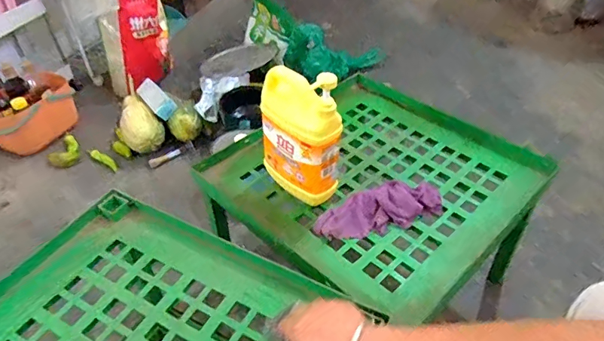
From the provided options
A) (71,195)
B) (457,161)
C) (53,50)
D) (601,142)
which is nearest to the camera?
(457,161)

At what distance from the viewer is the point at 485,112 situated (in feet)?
5.31

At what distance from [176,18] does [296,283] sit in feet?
6.02

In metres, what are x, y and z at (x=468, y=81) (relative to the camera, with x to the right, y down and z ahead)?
(0.608, -0.323, 1.627)

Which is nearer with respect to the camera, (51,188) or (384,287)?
(384,287)

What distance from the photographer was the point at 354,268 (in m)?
0.70

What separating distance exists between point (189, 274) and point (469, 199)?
0.50 m

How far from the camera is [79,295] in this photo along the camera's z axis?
2.091ft

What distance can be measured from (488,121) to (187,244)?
130.1 centimetres

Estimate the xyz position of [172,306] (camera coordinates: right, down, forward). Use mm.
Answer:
(-180, 190, 623)

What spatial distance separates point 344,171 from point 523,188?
1.098ft

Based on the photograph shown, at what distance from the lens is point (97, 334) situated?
0.60m

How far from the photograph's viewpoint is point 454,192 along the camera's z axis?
2.720 feet

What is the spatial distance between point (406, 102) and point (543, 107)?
2.559 ft

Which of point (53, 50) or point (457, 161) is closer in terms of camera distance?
point (457, 161)

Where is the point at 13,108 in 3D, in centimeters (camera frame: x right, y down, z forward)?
(-88.1, -19.0, 136.4)

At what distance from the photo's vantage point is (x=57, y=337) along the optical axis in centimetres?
59.0

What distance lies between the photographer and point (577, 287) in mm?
1049

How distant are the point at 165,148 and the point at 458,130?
0.91 m

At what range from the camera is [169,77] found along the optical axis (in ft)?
5.74

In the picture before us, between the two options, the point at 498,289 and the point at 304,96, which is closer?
the point at 304,96

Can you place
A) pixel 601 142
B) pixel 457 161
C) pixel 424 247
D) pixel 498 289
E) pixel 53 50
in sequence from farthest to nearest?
pixel 53 50 → pixel 601 142 → pixel 498 289 → pixel 457 161 → pixel 424 247

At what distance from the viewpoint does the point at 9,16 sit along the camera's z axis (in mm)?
1417
